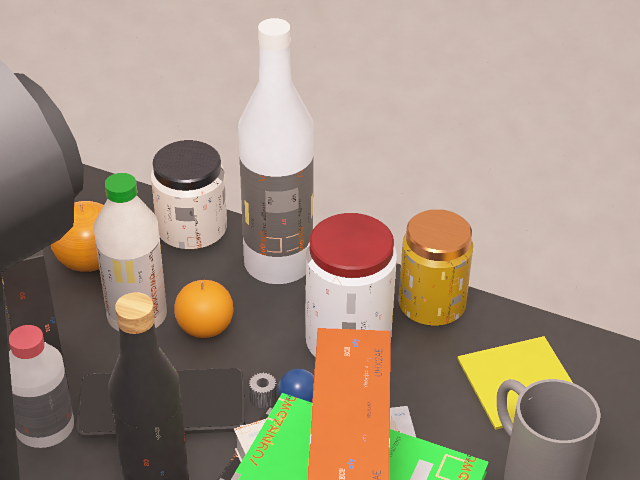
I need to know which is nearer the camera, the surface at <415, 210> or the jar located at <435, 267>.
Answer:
The jar located at <435, 267>
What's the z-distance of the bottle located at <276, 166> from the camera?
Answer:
124 centimetres
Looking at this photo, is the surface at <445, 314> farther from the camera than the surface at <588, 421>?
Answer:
Yes
